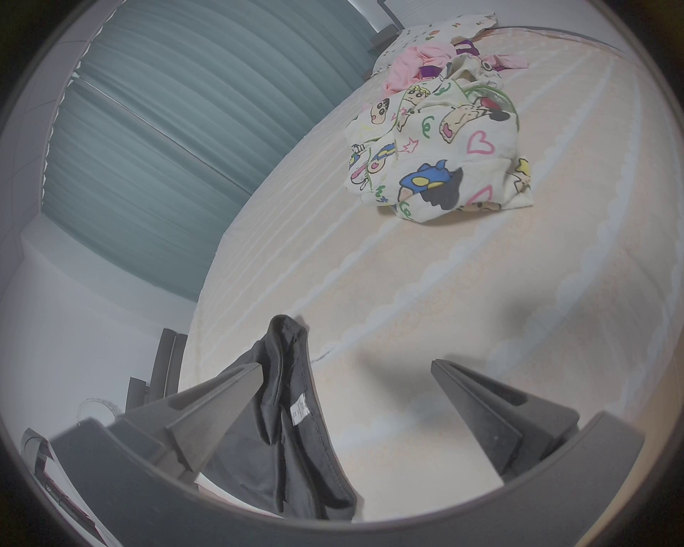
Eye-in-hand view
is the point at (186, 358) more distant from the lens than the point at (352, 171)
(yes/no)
yes

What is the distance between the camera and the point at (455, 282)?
approximately 12.0 centimetres

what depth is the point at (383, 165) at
approximately 17.0 centimetres

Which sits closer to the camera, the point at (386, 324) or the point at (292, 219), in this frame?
the point at (386, 324)

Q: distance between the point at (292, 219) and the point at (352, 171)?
approximately 18.7 centimetres

